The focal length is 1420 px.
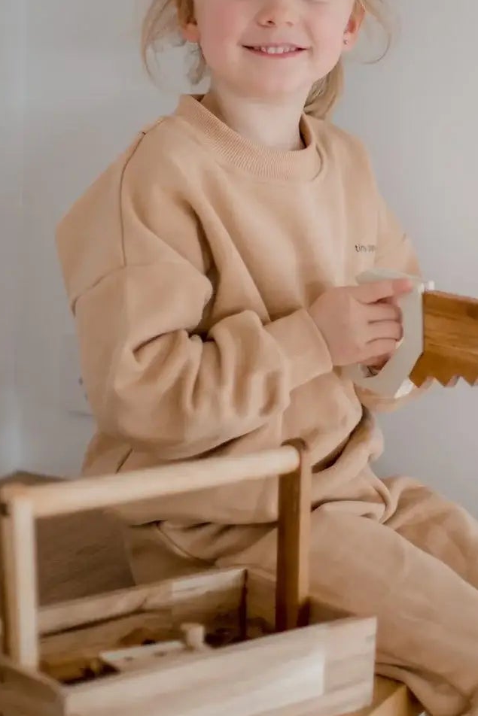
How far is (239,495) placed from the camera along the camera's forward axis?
1093mm

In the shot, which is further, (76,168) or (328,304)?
(76,168)

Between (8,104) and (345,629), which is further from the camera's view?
(8,104)

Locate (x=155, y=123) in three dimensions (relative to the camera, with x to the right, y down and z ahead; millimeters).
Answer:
(-68, -189, 1136)

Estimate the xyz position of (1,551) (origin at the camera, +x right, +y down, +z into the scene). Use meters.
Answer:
(-0.14, 0.12, 0.87)

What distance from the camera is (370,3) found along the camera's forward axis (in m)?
1.21

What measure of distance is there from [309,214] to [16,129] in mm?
458

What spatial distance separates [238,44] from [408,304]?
0.25 m

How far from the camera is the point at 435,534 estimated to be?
1.18 m

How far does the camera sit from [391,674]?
1.05 metres

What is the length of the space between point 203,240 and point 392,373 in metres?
0.18

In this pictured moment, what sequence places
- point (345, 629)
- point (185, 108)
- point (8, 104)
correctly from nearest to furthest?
point (345, 629) < point (185, 108) < point (8, 104)

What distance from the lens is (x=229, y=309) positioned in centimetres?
111

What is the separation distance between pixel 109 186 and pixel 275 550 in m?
0.31

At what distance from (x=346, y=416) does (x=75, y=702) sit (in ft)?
1.26

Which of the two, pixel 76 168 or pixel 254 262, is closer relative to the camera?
pixel 254 262

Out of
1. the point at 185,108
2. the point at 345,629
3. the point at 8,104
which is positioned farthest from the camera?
the point at 8,104

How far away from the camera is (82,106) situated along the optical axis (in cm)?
147

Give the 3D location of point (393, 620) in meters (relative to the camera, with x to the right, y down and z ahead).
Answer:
(0.11, 0.19, 1.04)

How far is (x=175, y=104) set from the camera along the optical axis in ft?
4.67

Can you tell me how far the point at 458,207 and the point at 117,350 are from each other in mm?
423

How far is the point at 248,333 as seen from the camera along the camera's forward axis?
1.06m

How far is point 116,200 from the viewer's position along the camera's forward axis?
3.60 feet
